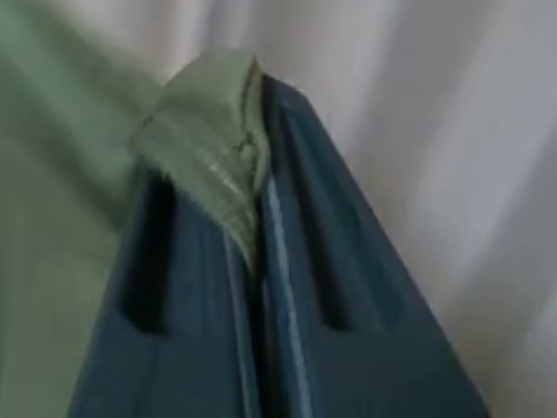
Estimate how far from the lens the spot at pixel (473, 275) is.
899 millimeters
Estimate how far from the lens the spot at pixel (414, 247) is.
933 millimeters
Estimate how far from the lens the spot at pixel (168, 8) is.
916 millimeters
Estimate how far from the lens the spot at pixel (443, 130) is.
807 millimeters
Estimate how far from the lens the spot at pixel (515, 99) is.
736 millimeters
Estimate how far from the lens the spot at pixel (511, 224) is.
827 millimeters
